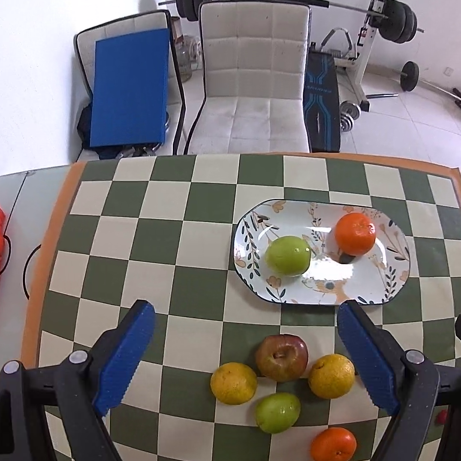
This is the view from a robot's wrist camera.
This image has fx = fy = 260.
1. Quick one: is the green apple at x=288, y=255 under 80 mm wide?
Yep.
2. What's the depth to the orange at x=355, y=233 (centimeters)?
34.8 cm.
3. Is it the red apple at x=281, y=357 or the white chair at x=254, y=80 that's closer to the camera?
The red apple.
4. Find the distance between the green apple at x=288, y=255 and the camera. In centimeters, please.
33.3 cm.
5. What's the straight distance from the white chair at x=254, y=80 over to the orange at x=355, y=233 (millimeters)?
839 mm.
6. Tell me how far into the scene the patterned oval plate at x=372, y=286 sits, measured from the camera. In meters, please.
0.360 m.
